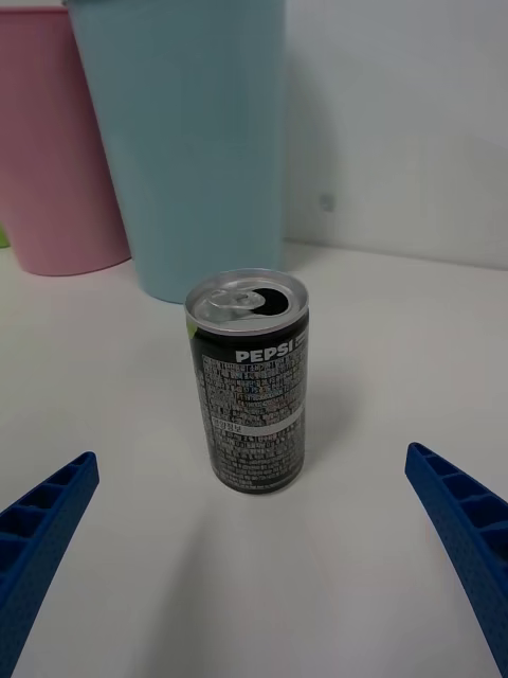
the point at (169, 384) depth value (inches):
11.5
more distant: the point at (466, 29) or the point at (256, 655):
point at (466, 29)
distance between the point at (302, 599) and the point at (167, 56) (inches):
12.4
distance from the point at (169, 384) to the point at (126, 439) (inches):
2.1
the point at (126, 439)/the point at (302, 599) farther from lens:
point at (126, 439)
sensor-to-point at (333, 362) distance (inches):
11.9
